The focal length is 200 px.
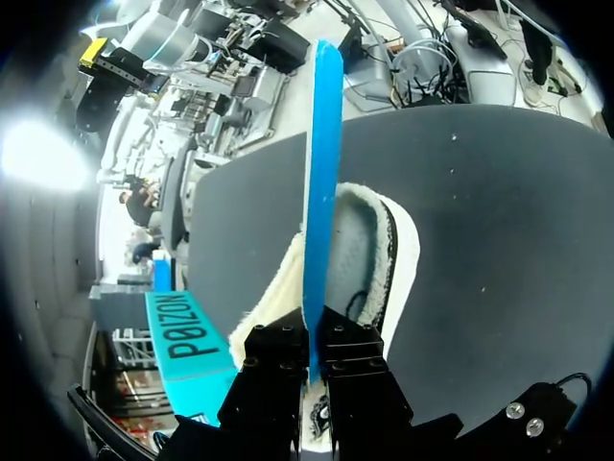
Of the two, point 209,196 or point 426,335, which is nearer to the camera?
point 426,335

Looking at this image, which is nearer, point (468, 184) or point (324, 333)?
point (324, 333)

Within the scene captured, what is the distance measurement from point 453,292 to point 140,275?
88.39 inches

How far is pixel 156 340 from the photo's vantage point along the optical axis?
0.27 metres

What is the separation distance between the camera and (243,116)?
1.82m

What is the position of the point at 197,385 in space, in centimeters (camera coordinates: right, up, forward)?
(-19.0, -24.4, 22.4)

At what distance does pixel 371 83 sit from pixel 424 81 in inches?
10.81

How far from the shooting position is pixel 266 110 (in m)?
1.60

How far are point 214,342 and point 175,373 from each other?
0.412ft

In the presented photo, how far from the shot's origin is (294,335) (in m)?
0.08

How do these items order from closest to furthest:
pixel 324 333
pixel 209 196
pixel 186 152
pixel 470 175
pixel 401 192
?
pixel 324 333 → pixel 470 175 → pixel 401 192 → pixel 209 196 → pixel 186 152

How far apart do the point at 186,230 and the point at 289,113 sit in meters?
1.22

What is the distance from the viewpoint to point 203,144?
2.70 m

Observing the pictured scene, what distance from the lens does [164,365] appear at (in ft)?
0.70

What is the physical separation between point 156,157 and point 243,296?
13.354 feet

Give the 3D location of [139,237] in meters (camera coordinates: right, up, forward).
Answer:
(-3.854, -0.016, 3.271)

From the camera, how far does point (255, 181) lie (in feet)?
0.97

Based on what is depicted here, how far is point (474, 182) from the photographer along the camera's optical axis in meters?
0.11

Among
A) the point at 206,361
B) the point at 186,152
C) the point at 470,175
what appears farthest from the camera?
the point at 186,152

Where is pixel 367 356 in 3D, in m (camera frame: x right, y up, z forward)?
(0.022, -0.049, 0.071)

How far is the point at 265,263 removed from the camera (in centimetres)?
25.9

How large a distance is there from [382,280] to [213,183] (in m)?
0.47

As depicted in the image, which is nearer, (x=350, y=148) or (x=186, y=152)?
(x=350, y=148)
